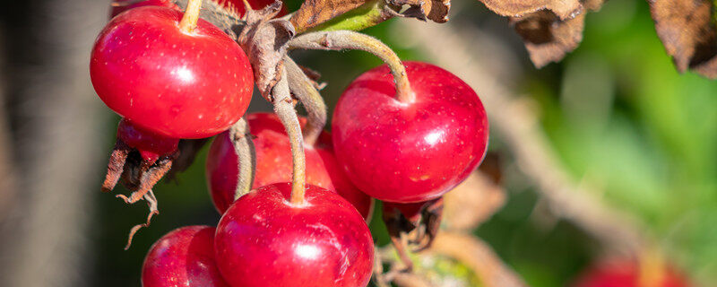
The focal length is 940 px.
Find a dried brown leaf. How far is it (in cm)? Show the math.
Position in the image: (472, 203)
Endpoints: (444, 223), (497, 186)
Size in pixels = √((497 − 444)² + (223 − 186)²) = 65 px
Real size ≈ 1.1 cm
Distance = focal length × real size ÷ size in pixels = 940 × 1.1 ÷ 65 = 15.9 cm
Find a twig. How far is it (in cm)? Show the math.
Position in the image: (522, 134)
Endpoints: (408, 21), (628, 252)
Size in pixels = √((628 − 408)² + (252 − 21)²) = 319 px
Real size ≈ 6.7 cm
Distance = focal length × real size ÷ size in pixels = 940 × 6.7 ÷ 319 = 19.7 cm
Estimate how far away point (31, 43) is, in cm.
20.3
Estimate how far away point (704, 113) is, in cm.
21.4
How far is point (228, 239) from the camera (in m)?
0.09
